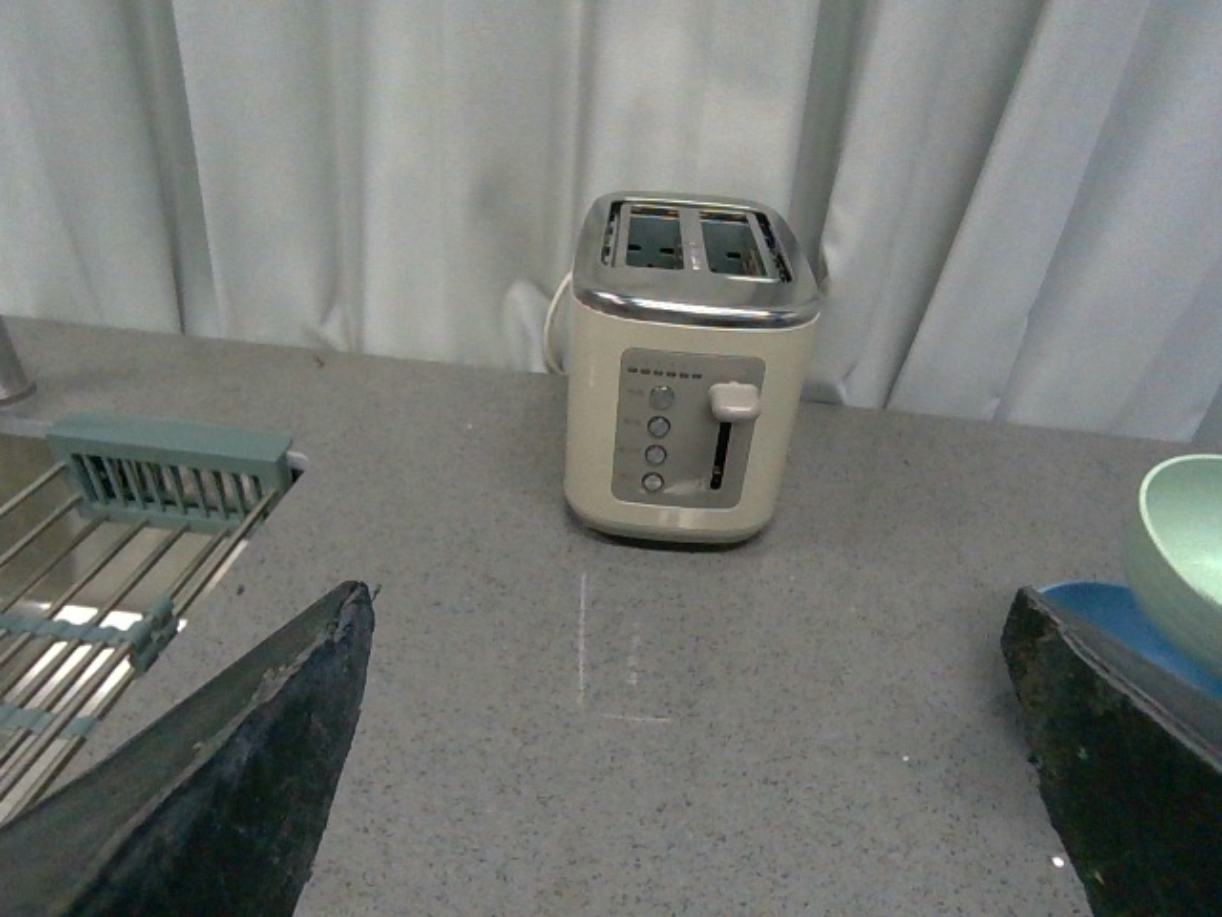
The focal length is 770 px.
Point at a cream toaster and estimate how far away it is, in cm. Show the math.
Location: (694, 310)
Edge pixels: (567, 359), (803, 378)
Span in the image = sqrt((803 - 567)^2 + (378 - 359)^2) = 237 px
Real span: about 14.4 cm
Distance from the camera = focal length * real span / span in the image = 770 * 14.4 / 237 = 46.8 cm
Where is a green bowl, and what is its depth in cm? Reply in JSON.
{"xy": [1169, 507], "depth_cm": 39.4}
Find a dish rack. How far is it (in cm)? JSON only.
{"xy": [146, 505], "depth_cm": 63.3}
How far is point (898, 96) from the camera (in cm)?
55.8
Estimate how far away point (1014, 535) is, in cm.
56.9
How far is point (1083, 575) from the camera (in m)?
0.54
